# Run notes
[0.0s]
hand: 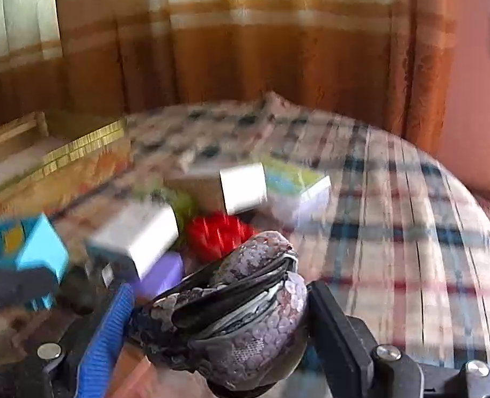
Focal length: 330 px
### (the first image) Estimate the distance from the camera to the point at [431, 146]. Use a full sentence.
The estimated depth of the point at [431, 146] from the camera is 63 centimeters.

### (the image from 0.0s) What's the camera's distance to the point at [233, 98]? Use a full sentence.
The point at [233, 98] is at a depth of 76 centimeters.

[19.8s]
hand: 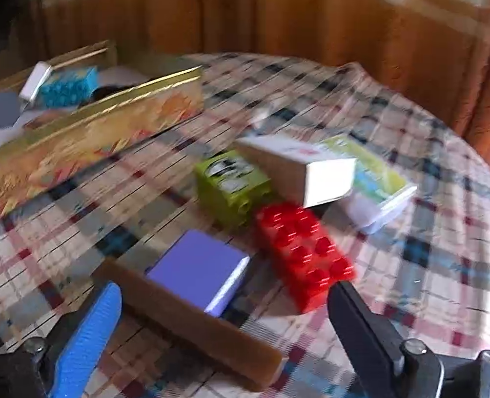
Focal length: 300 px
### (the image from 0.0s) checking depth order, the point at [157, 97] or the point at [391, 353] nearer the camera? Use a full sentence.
Between the point at [157, 97] and the point at [391, 353], the one closer to the camera is the point at [391, 353].

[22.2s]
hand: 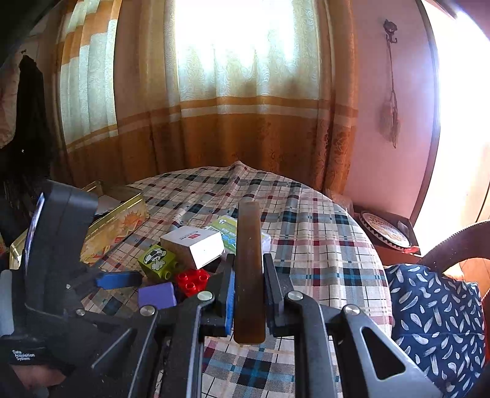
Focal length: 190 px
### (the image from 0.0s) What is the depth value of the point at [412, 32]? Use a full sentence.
The scene depth at the point at [412, 32] is 53 centimeters.

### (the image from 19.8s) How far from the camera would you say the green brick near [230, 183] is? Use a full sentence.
The estimated depth of the green brick near [230, 183] from the camera is 17 centimeters.

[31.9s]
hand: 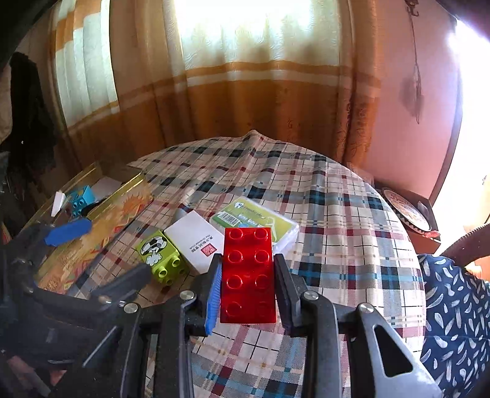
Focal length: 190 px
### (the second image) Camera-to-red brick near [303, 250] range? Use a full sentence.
The z-distance from the camera to the red brick near [303, 250] is 15 centimeters.

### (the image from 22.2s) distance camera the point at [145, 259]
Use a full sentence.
The camera is separated from the point at [145, 259] by 18 centimeters.

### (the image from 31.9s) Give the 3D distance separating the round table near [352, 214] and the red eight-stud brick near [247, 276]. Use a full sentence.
distance from the round table near [352, 214] to the red eight-stud brick near [247, 276] is roughly 16 centimeters

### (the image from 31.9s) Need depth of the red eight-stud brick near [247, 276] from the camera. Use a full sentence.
The red eight-stud brick near [247, 276] is at a depth of 10 centimeters.

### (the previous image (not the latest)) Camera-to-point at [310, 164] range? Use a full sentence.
Looking through the camera, the point at [310, 164] is about 60 centimeters away.

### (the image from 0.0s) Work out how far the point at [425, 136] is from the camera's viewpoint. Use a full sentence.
The depth of the point at [425, 136] is 61 centimeters.

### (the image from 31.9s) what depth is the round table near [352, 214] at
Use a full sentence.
The distance from the camera to the round table near [352, 214] comes out to 20 centimeters.

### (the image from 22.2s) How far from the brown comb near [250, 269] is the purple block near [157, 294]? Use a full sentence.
The distance from the purple block near [157, 294] to the brown comb near [250, 269] is 11 centimeters.

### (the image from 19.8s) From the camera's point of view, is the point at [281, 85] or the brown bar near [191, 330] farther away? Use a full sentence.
Between the brown bar near [191, 330] and the point at [281, 85], the more distant from the lens is the point at [281, 85].

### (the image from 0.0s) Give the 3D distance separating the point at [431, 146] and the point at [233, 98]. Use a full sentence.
The distance of the point at [431, 146] from the point at [233, 98] is about 47 centimeters.

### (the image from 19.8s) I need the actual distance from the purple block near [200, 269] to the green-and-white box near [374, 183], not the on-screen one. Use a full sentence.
In the real scene, the purple block near [200, 269] and the green-and-white box near [374, 183] are separated by 13 centimeters, point to point.

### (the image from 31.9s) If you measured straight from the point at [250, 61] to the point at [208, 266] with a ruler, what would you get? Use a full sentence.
The distance from the point at [250, 61] to the point at [208, 266] is 60 centimeters.

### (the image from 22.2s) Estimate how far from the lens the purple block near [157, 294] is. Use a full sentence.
The distance from the camera to the purple block near [157, 294] is 15 centimeters.

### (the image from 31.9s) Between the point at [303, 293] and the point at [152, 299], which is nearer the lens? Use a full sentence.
Measured from the camera, the closer of the point at [152, 299] and the point at [303, 293] is the point at [303, 293].

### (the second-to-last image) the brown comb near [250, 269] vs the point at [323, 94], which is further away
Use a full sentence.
Looking at the brown comb near [250, 269] and the point at [323, 94], the one further back is the point at [323, 94].

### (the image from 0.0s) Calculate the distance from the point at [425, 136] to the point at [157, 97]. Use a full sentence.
From the point at [425, 136] to the point at [157, 97] it is 66 centimeters.

